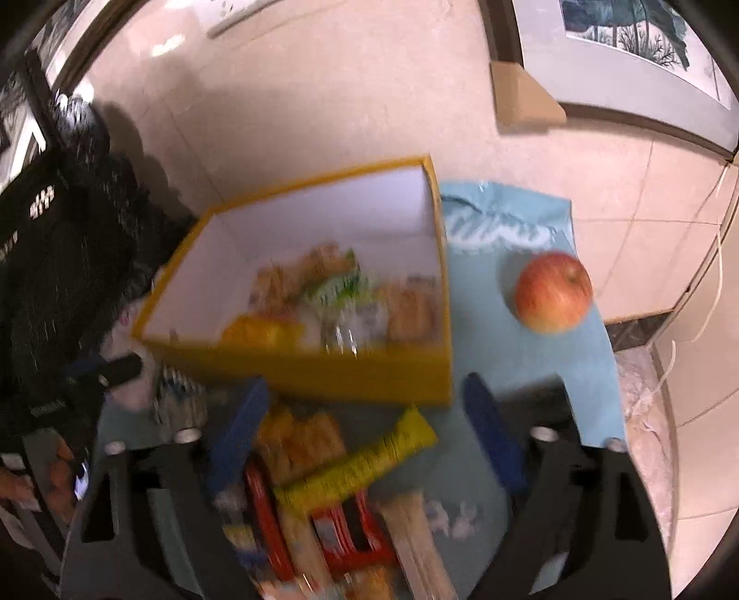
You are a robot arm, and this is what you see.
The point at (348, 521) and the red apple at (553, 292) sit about 24.5 centimetres from each other.
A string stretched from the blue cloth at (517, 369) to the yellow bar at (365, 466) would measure 15.9 centimetres.
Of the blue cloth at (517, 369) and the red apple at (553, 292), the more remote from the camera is the blue cloth.
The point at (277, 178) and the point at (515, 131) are 37.2 centimetres apart.
